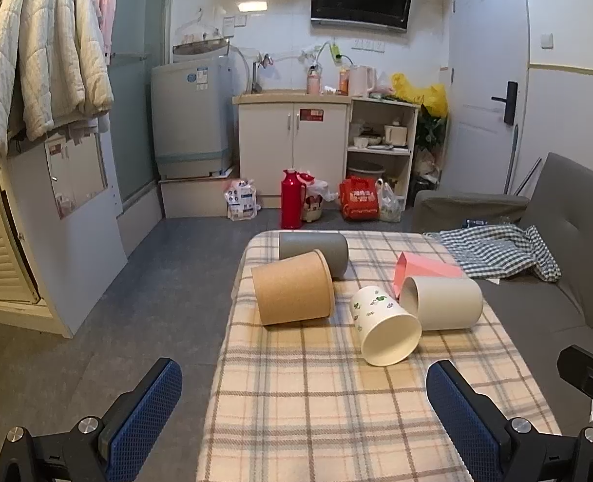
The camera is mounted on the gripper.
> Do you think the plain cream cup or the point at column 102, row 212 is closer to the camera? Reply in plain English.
Between the plain cream cup and the point at column 102, row 212, the one that comes first in depth is the plain cream cup.
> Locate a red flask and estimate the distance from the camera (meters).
column 290, row 199, 1.734 m
